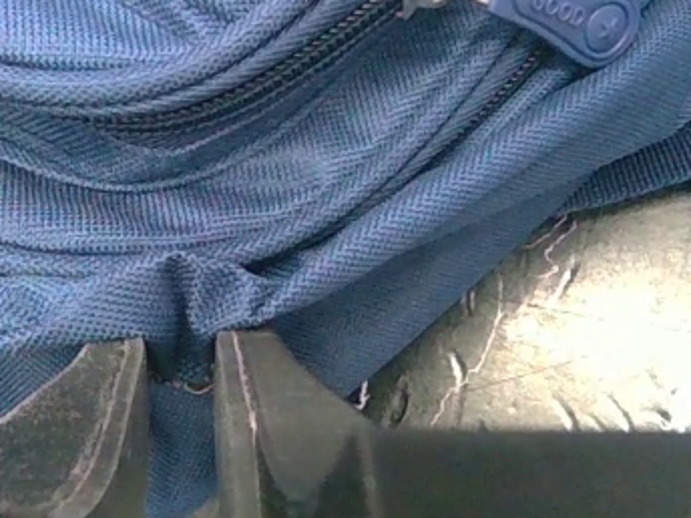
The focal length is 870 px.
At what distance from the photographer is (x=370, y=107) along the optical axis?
13.0 cm

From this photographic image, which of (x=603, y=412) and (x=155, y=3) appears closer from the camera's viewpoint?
(x=155, y=3)

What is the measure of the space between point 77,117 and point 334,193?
1.53 inches

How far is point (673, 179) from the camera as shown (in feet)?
0.696

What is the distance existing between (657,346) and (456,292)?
0.217ft

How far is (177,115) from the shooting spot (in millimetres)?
117

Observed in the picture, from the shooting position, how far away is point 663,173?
21.0 cm

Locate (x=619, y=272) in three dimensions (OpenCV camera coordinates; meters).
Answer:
(0.063, 0.003, 0.219)

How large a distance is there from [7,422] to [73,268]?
4.2 cm

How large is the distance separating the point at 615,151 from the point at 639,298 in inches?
2.56

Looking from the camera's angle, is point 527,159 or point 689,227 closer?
point 527,159

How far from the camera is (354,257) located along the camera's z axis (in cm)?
13.2

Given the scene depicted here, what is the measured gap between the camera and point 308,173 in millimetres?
129

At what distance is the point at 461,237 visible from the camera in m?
0.159

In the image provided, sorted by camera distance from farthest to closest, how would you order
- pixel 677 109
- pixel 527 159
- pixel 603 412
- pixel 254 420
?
1. pixel 603 412
2. pixel 677 109
3. pixel 527 159
4. pixel 254 420

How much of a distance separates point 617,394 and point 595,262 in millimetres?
31

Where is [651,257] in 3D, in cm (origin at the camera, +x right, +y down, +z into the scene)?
(7.0, -0.1, 21.9)

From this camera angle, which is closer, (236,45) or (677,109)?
(236,45)

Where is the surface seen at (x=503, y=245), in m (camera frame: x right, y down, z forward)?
(0.029, -0.003, 0.173)

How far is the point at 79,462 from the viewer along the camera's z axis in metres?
0.074

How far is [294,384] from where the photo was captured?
0.100 meters

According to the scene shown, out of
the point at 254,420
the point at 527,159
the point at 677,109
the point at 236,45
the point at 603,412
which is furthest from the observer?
the point at 603,412

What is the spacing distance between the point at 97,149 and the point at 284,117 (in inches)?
1.07
